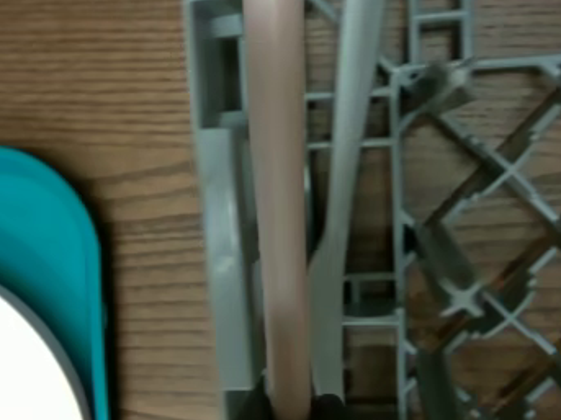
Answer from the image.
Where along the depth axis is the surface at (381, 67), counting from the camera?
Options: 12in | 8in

8in

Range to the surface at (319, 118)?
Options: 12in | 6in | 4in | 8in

8in

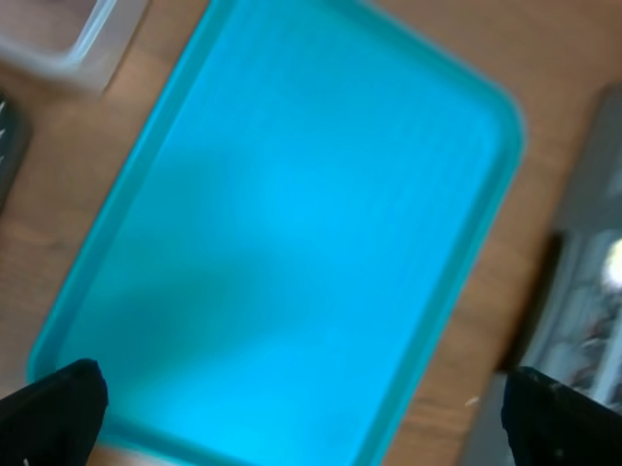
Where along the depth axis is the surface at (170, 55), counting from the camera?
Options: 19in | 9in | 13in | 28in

13in

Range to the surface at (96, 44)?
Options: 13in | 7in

13in

